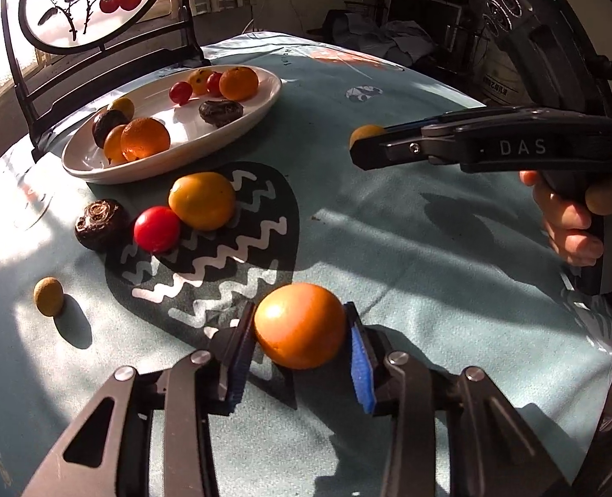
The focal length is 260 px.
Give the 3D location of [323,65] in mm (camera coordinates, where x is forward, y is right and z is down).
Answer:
(345, 30, -290)

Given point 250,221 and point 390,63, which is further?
point 390,63

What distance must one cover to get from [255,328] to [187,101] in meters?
0.307

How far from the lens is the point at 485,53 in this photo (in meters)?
0.772

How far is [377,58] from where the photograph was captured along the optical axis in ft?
1.410

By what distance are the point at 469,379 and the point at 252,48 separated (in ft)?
2.009

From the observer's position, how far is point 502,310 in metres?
0.129

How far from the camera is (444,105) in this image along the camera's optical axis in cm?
28.8

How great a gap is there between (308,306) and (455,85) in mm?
1155

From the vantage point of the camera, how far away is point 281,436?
96mm

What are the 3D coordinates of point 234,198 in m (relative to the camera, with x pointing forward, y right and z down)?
(0.156, -0.044, -0.031)

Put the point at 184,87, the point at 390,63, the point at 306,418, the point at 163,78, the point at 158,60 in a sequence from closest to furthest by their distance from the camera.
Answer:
the point at 306,418, the point at 184,87, the point at 163,78, the point at 158,60, the point at 390,63

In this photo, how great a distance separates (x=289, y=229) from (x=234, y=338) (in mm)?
91

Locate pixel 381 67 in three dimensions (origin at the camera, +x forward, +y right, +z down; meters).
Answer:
(0.362, 0.133, -0.310)

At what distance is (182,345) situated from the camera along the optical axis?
0.393 feet

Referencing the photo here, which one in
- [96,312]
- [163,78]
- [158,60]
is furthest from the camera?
[158,60]

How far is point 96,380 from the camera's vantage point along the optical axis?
98 millimetres

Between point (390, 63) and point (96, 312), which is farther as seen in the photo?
point (390, 63)

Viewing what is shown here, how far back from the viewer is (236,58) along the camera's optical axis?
40.2cm

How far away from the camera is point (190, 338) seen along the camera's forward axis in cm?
12.3

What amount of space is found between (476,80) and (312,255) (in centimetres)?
141.0

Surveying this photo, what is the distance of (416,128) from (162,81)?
361 mm
